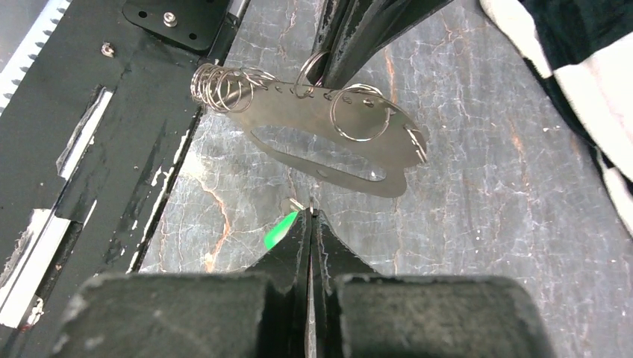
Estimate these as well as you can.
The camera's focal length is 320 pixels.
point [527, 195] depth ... 36 cm
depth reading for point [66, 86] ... 23 cm
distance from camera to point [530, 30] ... 40 cm
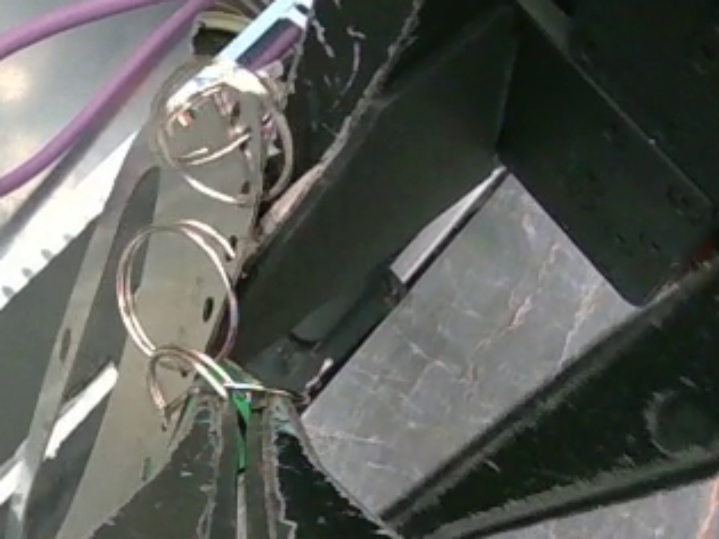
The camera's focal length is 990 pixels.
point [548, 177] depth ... 17 cm
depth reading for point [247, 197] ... 15 cm
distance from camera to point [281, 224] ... 15 cm
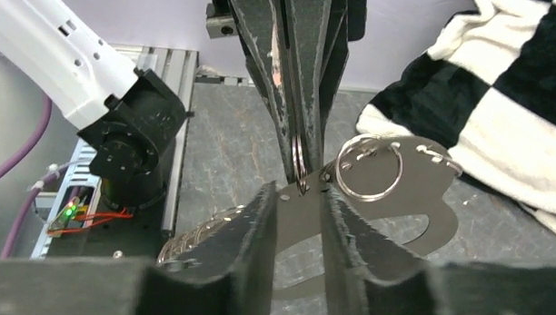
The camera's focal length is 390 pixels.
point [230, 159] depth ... 52 cm
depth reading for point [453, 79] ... 54 cm
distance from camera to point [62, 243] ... 41 cm
